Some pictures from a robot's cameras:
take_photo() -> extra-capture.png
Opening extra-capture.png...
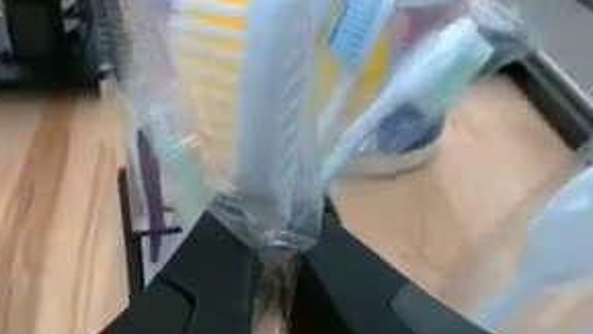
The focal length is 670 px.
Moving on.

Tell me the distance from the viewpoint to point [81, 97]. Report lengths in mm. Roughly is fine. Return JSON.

{"estimate_mm": 482}

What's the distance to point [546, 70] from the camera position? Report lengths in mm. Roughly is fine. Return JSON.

{"estimate_mm": 511}

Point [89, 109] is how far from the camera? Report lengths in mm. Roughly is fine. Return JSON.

{"estimate_mm": 470}

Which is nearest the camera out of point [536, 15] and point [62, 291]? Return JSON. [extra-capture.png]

{"estimate": "point [62, 291]"}

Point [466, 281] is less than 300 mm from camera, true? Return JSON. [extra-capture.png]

{"estimate": false}

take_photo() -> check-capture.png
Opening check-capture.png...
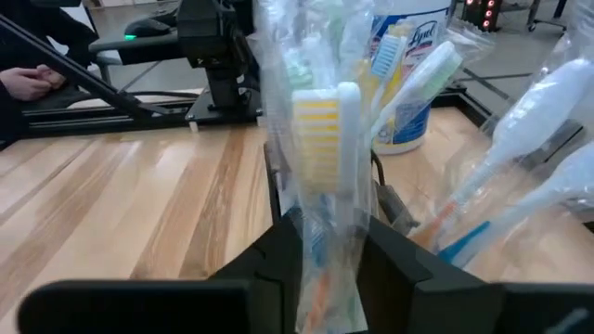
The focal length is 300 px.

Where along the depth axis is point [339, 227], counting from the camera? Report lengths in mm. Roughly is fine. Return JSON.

{"estimate_mm": 92}

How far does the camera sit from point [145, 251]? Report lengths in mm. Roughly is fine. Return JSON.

{"estimate_mm": 282}

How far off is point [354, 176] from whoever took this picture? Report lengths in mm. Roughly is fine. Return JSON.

{"estimate_mm": 87}

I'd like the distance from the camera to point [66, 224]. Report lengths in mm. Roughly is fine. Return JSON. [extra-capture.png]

{"estimate_mm": 371}

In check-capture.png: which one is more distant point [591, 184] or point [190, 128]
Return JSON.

{"estimate": "point [190, 128]"}

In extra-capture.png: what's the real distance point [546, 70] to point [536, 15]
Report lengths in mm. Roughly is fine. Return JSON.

{"estimate_mm": 2666}

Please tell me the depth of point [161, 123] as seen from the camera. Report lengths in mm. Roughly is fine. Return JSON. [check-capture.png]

{"estimate_mm": 489}

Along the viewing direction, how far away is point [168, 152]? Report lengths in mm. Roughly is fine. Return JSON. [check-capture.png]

{"estimate_mm": 428}

